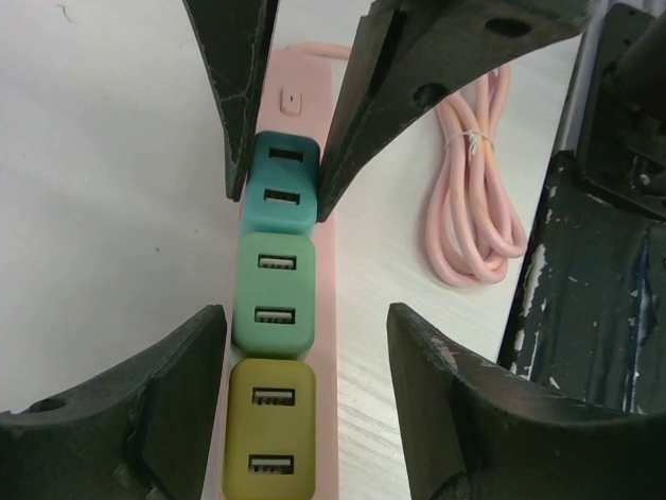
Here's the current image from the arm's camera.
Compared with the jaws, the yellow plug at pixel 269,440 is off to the left.
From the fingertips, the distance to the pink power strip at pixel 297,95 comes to fourteen centimetres.
